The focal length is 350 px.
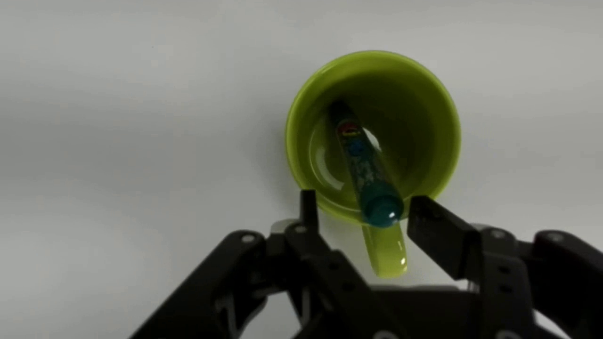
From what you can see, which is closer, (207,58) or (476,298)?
(476,298)

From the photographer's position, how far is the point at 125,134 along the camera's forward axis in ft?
0.917

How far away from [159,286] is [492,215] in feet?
0.857

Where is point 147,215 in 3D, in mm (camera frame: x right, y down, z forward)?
(-124, 36, 277)

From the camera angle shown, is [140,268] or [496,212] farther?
[140,268]

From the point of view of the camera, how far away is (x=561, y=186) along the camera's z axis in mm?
251

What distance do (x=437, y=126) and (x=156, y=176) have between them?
213mm

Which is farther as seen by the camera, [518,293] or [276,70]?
[276,70]

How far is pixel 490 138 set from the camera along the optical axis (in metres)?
0.256

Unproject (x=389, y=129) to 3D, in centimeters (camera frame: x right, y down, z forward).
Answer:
(5.8, -2.8, 23.2)

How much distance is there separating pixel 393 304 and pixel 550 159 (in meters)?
0.229

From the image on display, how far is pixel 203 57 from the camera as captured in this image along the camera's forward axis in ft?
0.903

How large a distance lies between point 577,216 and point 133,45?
0.363 meters

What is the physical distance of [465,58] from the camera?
259mm

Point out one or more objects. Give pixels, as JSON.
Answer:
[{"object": "glossy yellow-green mug", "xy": [414, 127]}, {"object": "dark cylindrical marker", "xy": [362, 163]}]

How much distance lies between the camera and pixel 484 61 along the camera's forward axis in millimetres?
257

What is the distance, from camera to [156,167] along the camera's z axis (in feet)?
0.908

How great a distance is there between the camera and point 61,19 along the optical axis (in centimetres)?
28.6
